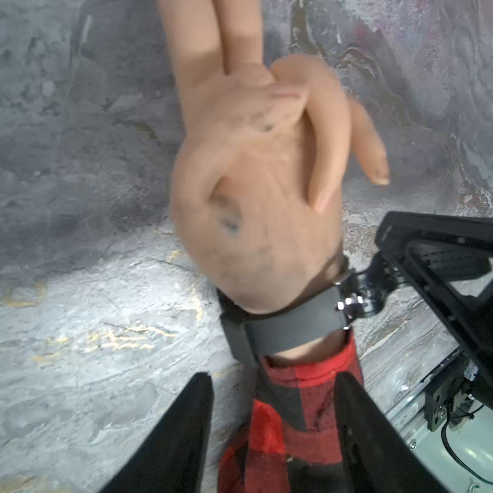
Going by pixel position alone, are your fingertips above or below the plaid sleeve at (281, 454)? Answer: above
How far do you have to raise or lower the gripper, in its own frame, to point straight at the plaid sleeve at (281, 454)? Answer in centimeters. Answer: down 8.7
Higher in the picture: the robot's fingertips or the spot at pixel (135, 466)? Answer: the robot's fingertips
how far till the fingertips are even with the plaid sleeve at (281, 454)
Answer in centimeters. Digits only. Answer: 2.4
